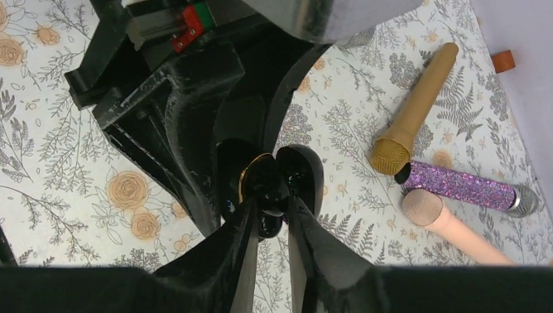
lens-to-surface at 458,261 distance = 20 inches
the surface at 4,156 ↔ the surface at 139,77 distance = 11 inches
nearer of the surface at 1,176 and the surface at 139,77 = the surface at 139,77
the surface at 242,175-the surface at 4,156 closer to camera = the surface at 242,175
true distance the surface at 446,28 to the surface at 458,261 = 14 inches
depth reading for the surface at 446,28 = 22 inches
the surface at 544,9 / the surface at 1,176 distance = 28 inches
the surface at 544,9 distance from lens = 20 inches
